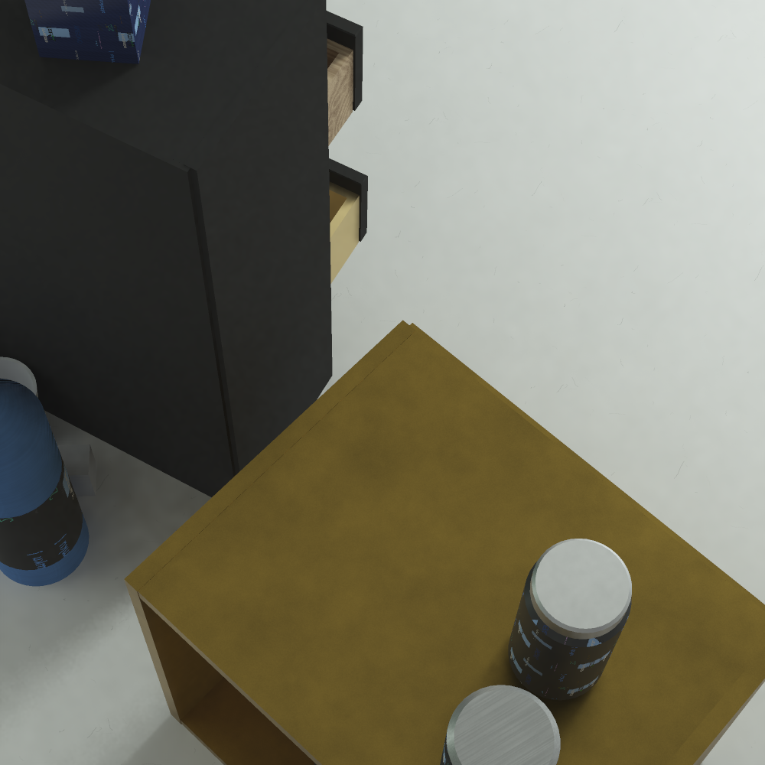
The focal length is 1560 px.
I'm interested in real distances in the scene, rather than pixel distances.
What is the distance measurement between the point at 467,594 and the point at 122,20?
443mm

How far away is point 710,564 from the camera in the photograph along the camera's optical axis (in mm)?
1081

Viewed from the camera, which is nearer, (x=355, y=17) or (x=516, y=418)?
(x=516, y=418)

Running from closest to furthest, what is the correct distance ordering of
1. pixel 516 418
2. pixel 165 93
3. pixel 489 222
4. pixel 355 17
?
pixel 165 93, pixel 516 418, pixel 489 222, pixel 355 17

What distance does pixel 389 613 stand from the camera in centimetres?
106.0

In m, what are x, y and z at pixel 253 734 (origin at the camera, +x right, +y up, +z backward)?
(-0.110, -0.301, -1.332)

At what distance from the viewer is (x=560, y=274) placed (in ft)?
5.166

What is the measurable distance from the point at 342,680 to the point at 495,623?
111 mm

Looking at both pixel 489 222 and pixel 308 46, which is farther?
pixel 489 222

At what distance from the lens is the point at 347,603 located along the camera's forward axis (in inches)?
41.82

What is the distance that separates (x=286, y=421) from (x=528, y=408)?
0.239 meters

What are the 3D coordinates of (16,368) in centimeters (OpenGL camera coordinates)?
(-33.2, 1.3, -141.3)

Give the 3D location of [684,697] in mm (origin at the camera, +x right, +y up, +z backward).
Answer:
(201, -209, -1036)

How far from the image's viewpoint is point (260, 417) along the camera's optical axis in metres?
1.352

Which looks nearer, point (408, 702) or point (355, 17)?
point (408, 702)

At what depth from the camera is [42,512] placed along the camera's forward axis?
1.287 m

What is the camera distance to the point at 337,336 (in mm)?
1535

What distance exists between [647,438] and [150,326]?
529mm

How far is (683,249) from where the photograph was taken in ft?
5.222

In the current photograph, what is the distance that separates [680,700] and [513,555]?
148 millimetres

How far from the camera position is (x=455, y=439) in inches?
44.21

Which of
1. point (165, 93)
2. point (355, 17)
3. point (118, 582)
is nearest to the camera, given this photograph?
point (165, 93)

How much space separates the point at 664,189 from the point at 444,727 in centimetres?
78.3
